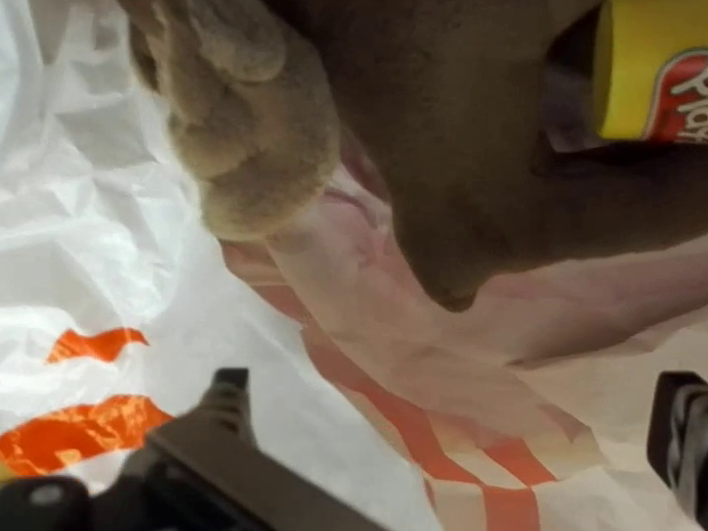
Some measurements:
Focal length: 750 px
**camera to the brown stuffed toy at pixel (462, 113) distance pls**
~20 cm

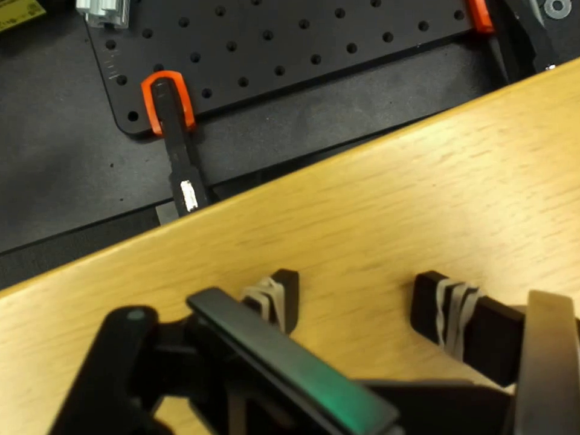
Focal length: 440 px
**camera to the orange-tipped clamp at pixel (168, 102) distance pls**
~28 cm

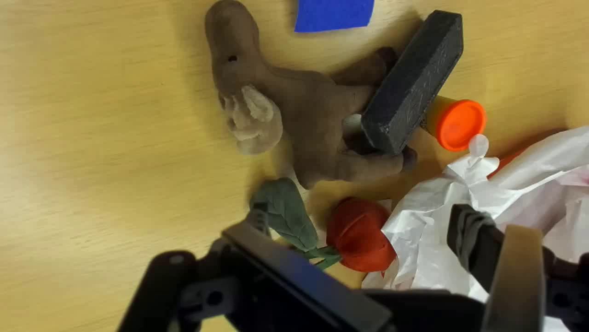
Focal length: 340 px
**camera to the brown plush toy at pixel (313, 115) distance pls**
~28 cm

